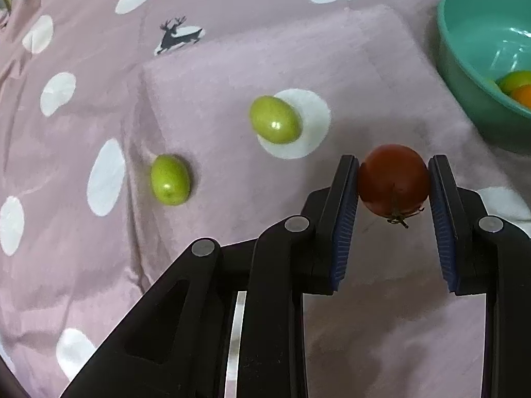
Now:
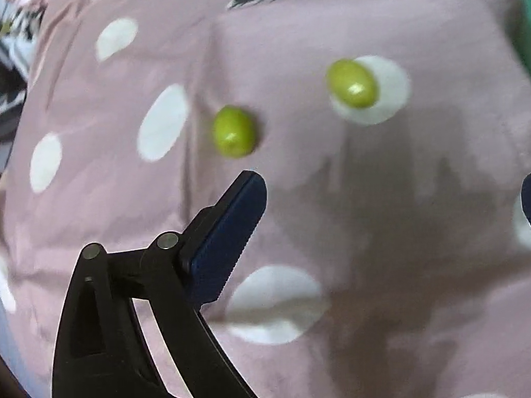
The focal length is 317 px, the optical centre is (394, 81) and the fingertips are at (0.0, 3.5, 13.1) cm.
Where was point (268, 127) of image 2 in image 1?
[201, 171]
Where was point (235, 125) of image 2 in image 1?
[170, 173]
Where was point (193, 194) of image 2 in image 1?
[140, 244]
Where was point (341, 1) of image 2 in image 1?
[260, 35]
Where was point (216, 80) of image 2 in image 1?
[149, 130]
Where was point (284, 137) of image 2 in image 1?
[217, 179]
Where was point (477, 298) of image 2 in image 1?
[433, 308]
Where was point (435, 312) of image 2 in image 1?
[399, 326]
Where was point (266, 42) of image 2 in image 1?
[193, 85]
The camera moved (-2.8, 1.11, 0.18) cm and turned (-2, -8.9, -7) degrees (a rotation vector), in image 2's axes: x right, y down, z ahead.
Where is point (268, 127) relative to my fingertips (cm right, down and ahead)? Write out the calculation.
Same point in image 1: (201, 171)
Lens distortion: too large to triangulate
Estimated depth: about 24.4 cm
Right of the camera: about -10.4 cm
Down from the camera: about 3.7 cm
Offset = (right, down, depth) - fingertips = (-10.4, 3.7, 24.4) - (0.0, 3.5, 13.1) = (-10.4, 0.2, 11.3) cm
Between the fingers? no
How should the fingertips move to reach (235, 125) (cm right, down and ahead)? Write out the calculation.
Same point in image 1: (170, 173)
Lens distortion: too large to triangulate
Estimated depth: about 21.3 cm
Right of the camera: about -11.8 cm
Down from the camera: about 3.2 cm
Offset = (right, down, depth) - fingertips = (-11.8, 3.2, 21.3) - (0.0, 3.5, 13.1) = (-11.8, -0.3, 8.2) cm
Between the fingers? no
